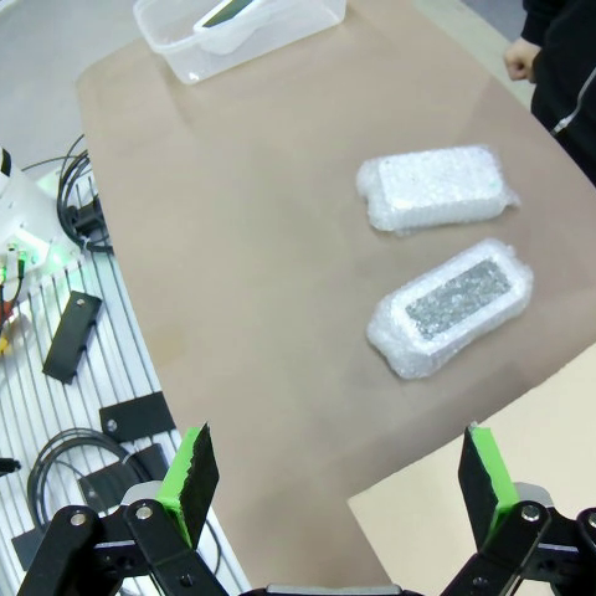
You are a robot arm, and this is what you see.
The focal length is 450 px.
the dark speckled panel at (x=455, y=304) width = 3.9 cm
